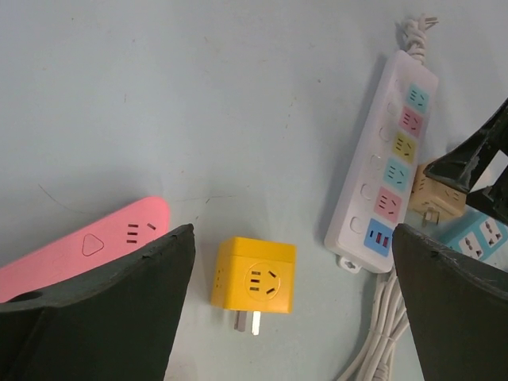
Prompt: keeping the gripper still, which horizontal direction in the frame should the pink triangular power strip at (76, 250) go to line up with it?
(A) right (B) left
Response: (A) right

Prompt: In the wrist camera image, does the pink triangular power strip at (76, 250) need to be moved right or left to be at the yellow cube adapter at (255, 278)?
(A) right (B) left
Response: (A) right

